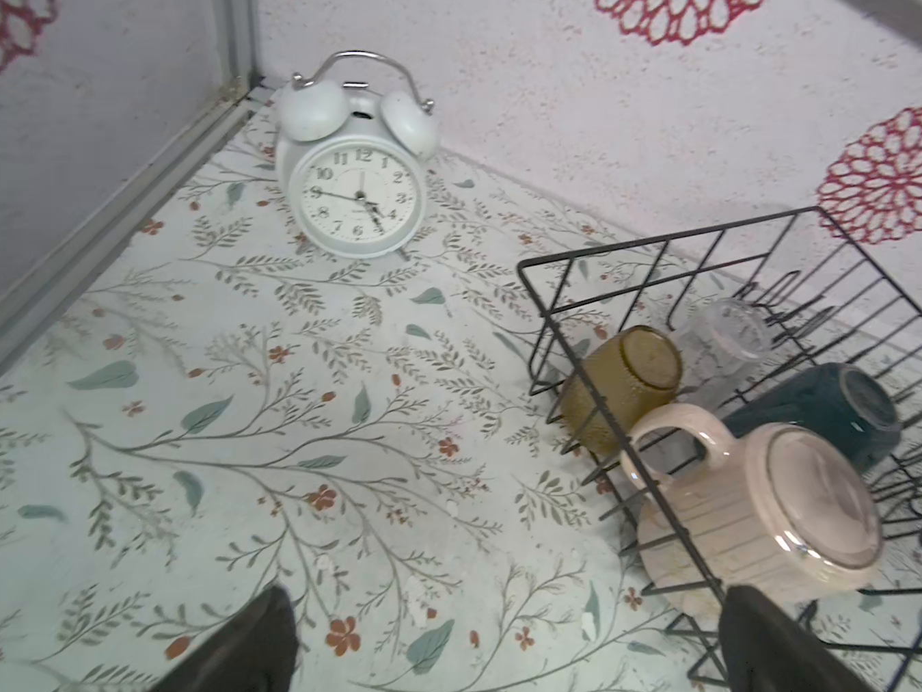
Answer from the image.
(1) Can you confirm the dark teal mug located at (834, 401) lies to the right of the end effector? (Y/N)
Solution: Y
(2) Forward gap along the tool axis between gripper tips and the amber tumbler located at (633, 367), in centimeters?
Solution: 20.0 centimeters
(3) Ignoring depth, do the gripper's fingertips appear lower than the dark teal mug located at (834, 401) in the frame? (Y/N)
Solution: Y
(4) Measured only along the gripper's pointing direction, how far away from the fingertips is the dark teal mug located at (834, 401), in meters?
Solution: 0.194 meters
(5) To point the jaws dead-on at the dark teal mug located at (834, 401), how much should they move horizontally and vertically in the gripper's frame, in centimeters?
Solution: 20.7 centimeters right; 7.7 centimeters down
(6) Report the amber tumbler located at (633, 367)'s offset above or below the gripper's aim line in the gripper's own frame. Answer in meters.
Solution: 0.056 meters down
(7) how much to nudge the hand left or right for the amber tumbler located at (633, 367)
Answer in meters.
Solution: 0.072 meters right
